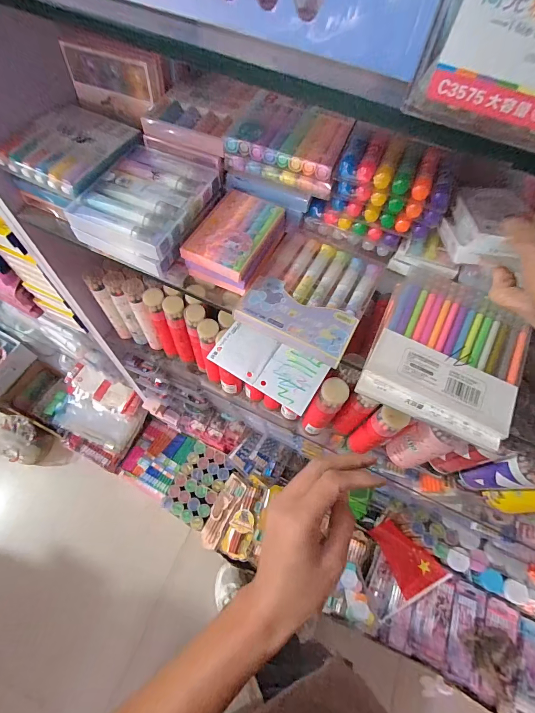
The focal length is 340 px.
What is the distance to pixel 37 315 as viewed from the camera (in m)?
0.745

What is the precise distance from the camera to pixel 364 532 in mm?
1065

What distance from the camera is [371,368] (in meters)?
0.349

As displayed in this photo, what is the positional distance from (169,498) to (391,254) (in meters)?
1.030

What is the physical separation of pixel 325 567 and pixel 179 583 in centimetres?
119.7

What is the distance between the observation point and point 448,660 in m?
0.904

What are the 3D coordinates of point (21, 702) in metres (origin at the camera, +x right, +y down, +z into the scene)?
(-0.730, 1.029, 1.016)

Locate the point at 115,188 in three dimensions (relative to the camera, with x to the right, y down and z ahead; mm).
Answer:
(-175, -193, 393)

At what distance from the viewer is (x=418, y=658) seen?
0.936m

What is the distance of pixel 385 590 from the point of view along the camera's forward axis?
0.992m

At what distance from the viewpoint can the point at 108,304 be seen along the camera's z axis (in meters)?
0.615

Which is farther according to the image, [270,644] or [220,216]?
[220,216]

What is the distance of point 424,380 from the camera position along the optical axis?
33.9 centimetres

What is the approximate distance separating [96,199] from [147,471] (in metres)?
0.993

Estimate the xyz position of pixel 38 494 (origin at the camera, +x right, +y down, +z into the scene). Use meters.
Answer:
(-0.886, 0.533, 1.324)

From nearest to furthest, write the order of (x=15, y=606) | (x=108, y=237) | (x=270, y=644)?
(x=270, y=644), (x=108, y=237), (x=15, y=606)

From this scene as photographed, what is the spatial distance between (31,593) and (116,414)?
71.8 centimetres

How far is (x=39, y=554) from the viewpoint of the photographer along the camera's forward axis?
49.63 inches

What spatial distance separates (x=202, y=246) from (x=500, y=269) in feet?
0.952

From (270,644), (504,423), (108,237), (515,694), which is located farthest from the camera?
(515,694)

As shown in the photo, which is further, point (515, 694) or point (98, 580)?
point (98, 580)

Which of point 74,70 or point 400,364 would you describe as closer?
point 400,364

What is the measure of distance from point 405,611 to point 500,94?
1.201 meters
